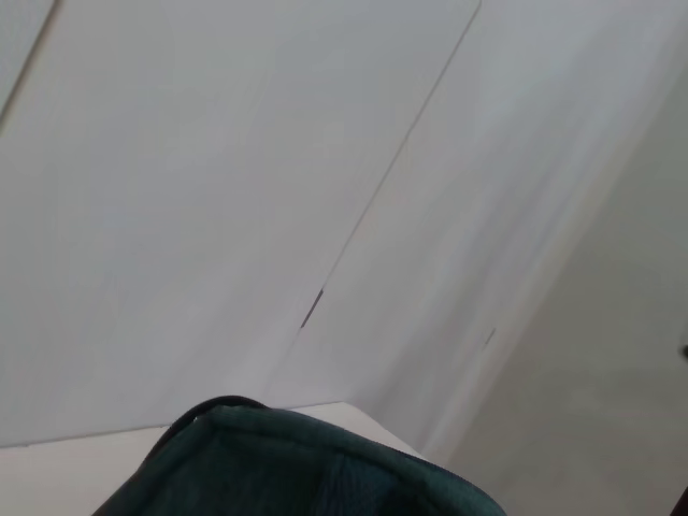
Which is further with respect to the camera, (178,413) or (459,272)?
(459,272)

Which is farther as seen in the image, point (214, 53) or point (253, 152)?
point (253, 152)

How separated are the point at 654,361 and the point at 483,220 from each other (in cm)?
71.0

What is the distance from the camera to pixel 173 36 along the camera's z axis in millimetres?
343

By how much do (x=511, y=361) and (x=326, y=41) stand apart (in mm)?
1141

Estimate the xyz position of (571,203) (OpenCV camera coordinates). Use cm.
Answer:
(41.3, -10.1, 116.0)

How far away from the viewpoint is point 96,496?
0.400 meters

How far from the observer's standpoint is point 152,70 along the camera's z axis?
34.3cm

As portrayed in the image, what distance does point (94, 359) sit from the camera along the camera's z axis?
41.6 cm

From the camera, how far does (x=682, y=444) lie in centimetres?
129.4

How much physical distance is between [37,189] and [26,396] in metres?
0.135

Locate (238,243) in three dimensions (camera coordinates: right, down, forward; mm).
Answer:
(-71, -13, 471)

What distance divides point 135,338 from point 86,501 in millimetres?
103

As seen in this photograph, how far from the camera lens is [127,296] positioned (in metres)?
0.410

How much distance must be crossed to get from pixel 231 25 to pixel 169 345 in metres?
0.225

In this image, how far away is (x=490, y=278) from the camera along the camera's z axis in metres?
1.001

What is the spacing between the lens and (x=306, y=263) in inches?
22.00

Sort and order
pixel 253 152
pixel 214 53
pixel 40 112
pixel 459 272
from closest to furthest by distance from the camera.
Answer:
pixel 40 112
pixel 214 53
pixel 253 152
pixel 459 272

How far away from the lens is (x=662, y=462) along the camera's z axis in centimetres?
130.3

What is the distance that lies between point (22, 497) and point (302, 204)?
0.888ft

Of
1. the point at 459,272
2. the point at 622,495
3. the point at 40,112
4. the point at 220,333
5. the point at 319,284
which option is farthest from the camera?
the point at 622,495

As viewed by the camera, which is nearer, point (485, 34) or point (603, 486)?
point (485, 34)

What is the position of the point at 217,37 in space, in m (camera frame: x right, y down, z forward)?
(-0.066, -0.124, 0.365)
